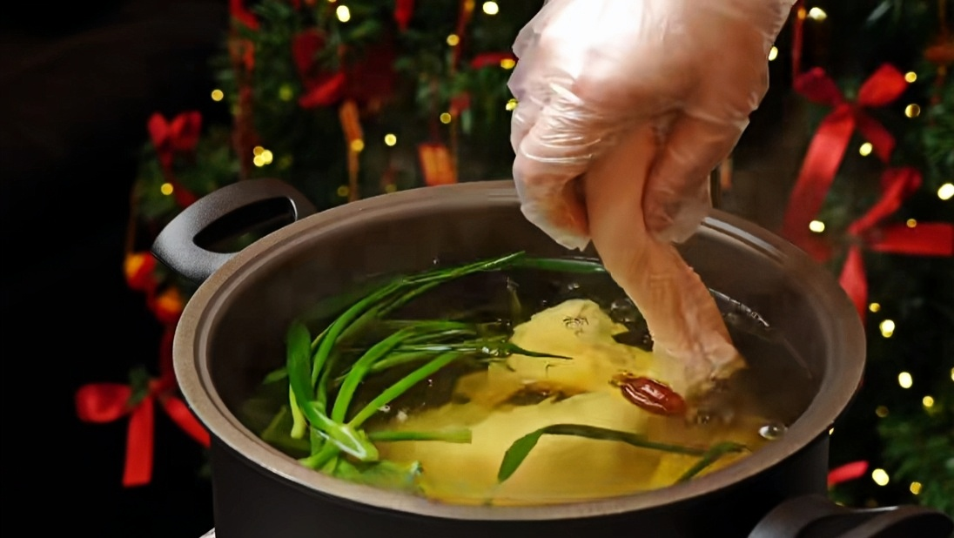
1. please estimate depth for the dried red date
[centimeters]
~66.2 cm
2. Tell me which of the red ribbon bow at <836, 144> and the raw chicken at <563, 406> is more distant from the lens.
the red ribbon bow
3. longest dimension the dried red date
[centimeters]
~3.2 cm
